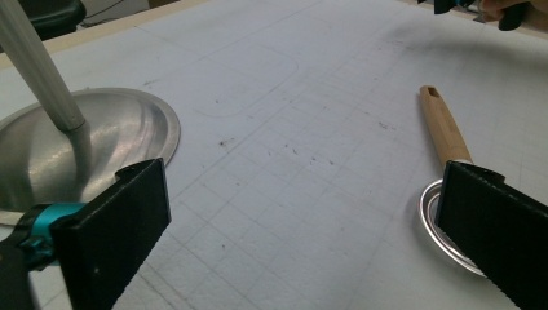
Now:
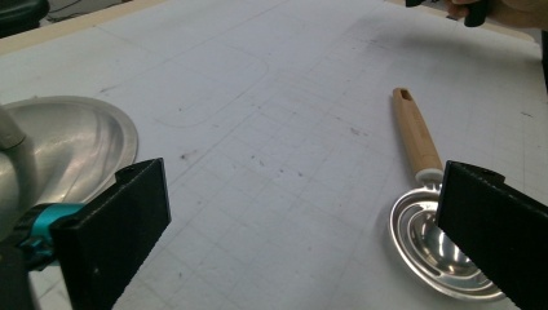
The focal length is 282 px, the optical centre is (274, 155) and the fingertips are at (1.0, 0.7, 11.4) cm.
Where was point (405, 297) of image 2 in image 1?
[436, 276]
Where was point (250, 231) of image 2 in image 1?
[286, 211]
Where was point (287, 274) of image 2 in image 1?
[322, 250]
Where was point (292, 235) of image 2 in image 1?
[325, 217]
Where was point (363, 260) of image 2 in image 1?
[394, 241]
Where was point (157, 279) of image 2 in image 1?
[202, 249]
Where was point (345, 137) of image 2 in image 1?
[374, 130]
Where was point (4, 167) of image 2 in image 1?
[67, 146]
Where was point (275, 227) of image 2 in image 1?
[310, 209]
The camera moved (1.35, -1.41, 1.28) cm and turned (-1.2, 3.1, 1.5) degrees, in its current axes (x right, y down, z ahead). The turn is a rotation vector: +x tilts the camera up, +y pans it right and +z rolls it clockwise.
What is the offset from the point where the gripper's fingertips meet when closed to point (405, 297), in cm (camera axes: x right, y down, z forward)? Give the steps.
In image 1: (436, 276)
Lens distortion: small
Without the rotation = (436, 276) rotated by (1.2, -3.1, -1.5) degrees = (418, 262)
Disparity in y = 262 − 297 = -35 px
Pixels from centre = 262 − 155 = 107 px
Depth = (focal length × move down − pixels from centre × move ahead) / disparity = (282 × (-1.41) − 107 × 1.28) / (-35) = (-397.62 − 136.96) / (-35) = -534.58 / (-35) = 15.3 cm
Right of the camera = (x − centre x) × depth / focal length = (405 − 274) × 15.3 / 282 = 7.1 cm
Down from the camera = (y − centre y) × depth / focal length = (297 − 155) × 15.3 / 282 = 7.7 cm
Offset = (right, down, depth) − fingertips = (7.1, 7.7, 15.3) − (1.0, 0.7, 11.4) = (6.1, 7.0, 3.9) cm
Between the fingers? no
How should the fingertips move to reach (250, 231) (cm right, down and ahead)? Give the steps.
In image 1: (286, 211)
Lens distortion: small
Without the rotation = (286, 211) rotated by (1.2, -3.1, -1.5) degrees = (272, 205)
Disparity in y = 205 − 231 = -26 px
Pixels from centre = 205 − 155 = 50 px
Depth = (focal length × move down − pixels from centre × move ahead) / disparity = (282 × (-1.41) − 50 × 1.28) / (-26) = (-397.62 − 64) / (-26) = -461.62 / (-26) = 17.8 cm
Right of the camera = (x − centre x) × depth / focal length = (250 − 274) × 17.8 / 282 = -1.5 cm
Down from the camera = (y − centre y) × depth / focal length = (231 − 155) × 17.8 / 282 = 4.8 cm
Offset = (right, down, depth) − fingertips = (-1.5, 4.8, 17.8) − (1.0, 0.7, 11.4) = (-2.5, 4.1, 6.4) cm
Between the fingers? no
